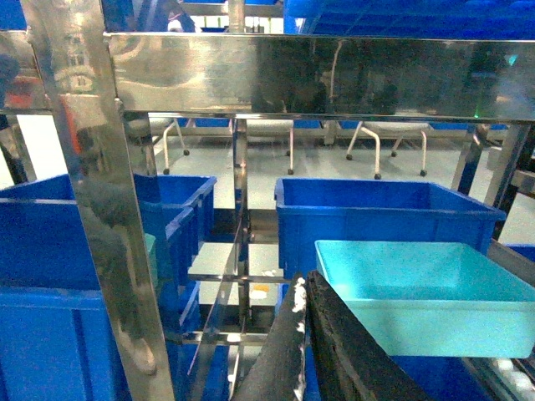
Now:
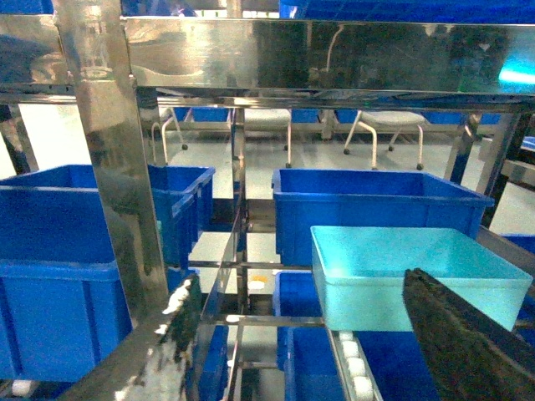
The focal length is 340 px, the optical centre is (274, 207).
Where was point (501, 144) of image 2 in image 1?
[511, 155]
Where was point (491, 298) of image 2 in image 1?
[505, 323]
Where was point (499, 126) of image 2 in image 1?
[508, 133]
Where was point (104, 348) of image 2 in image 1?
[96, 378]
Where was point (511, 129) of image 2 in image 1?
[521, 140]
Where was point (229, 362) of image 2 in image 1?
[230, 377]
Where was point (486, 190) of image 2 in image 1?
[496, 200]
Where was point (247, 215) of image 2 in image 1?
[248, 225]
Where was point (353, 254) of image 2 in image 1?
[358, 269]
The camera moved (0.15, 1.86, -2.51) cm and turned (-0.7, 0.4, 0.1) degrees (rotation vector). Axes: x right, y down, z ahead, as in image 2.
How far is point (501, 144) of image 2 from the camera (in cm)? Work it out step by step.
In image 1: (511, 155)
Lens distortion: small
With the camera's turn undone = (511, 155) rotated by (0.7, -0.4, -0.1) degrees = (508, 151)
Parallax in x = 508 - 501 = 7 px, too small to triangulate
Depth by eye ≈ 93.3 cm
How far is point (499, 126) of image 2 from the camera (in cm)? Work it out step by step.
In image 1: (508, 133)
Lens distortion: small
With the camera's turn undone = (508, 133) rotated by (0.7, -0.4, -0.1) degrees = (505, 129)
Parallax in x = 505 - 499 = 6 px, too small to triangulate
Depth by eye ≈ 94.4 cm
